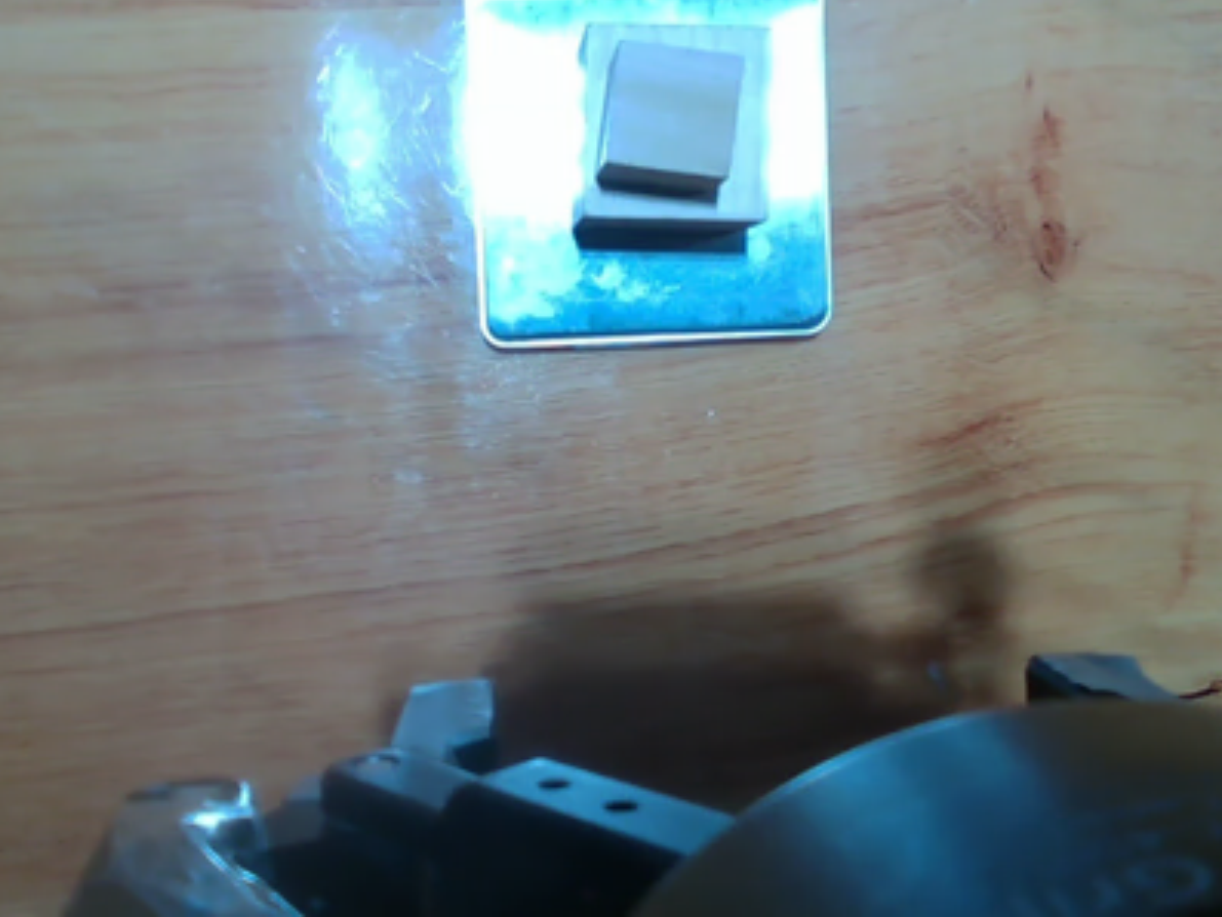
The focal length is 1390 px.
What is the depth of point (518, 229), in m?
0.414
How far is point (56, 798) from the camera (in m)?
0.427
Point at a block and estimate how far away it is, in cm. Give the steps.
Position in the image: (669, 84)
Endpoints: (660, 192), (678, 49)
Apparent size = sqrt((678 - 660)^2 + (192 - 49)^2) = 144 px
Real size: about 3.5 cm
Depth = focal length * real size / apparent size = 1390 * 3.5 / 144 = 33.8 cm
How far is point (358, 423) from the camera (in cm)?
42.6
